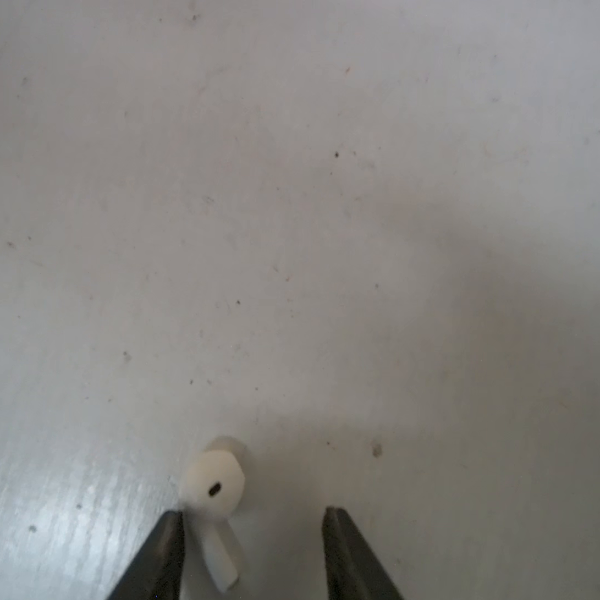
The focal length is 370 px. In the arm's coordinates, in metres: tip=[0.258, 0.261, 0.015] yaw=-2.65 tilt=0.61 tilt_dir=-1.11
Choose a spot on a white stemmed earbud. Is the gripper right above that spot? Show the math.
White stemmed earbud: pixel (214, 485)
Where the gripper would land: (249, 522)
Gap right in the image: about -0.009 m
Gap up in the image: about 0.009 m
Image right, in the arm's axes = (cos(yaw), sin(yaw)) = (cos(-2.65), sin(-2.65)) = (-0.882, -0.472)
Image up, in the arm's axes = (-sin(yaw), cos(yaw)) = (0.472, -0.882)
Move = gap right * image right + gap up * image up = -0.009 * (-0.882, -0.472) + 0.009 * (0.472, -0.882) = (0.012, -0.004) m
Target = tip + move = (0.258, 0.261) + (0.012, -0.004) = (0.270, 0.257) m
Distance to move = sqrt(0.012^2 + (-0.004)^2) = 0.013 m
Lined up (within 0.02 m)? 0.013 < 0.02, so yes
